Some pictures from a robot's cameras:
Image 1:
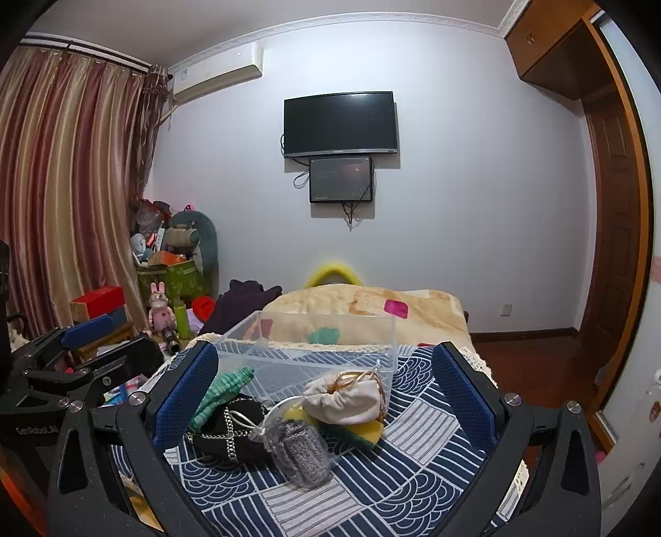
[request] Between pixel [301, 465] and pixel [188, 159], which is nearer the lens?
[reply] Pixel [301, 465]
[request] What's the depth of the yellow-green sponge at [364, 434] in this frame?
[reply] Around 0.7 feet
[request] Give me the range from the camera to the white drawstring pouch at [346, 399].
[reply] Around 0.7 feet
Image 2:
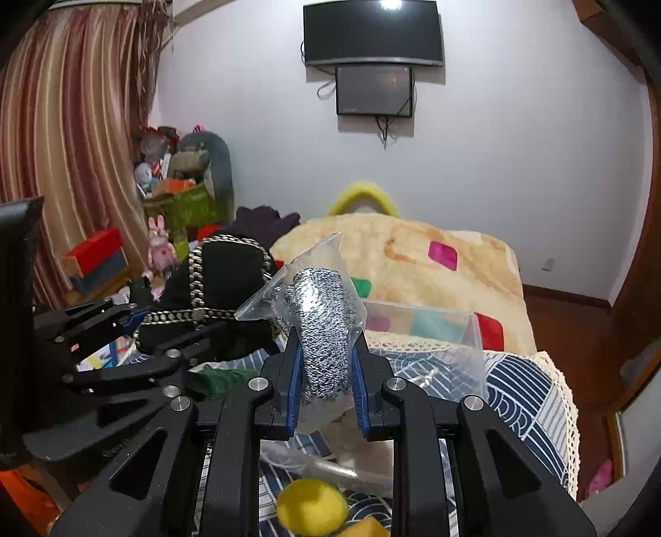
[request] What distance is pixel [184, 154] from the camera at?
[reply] Around 4.7 feet
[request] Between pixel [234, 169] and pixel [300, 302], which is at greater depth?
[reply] Pixel [234, 169]
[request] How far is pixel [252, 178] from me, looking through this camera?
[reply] Around 5.2 feet
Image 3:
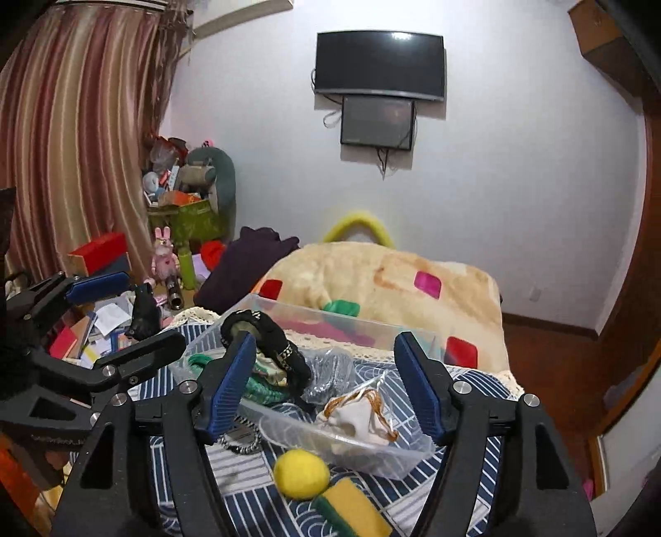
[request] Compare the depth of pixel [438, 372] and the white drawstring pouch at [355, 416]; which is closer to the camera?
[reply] Pixel [438, 372]
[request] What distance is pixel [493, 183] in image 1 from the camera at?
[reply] Around 4.4 feet
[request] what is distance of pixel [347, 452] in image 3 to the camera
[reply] Around 0.6 feet
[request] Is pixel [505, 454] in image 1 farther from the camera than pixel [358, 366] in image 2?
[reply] No
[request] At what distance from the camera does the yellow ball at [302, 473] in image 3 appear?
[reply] Around 0.5 feet
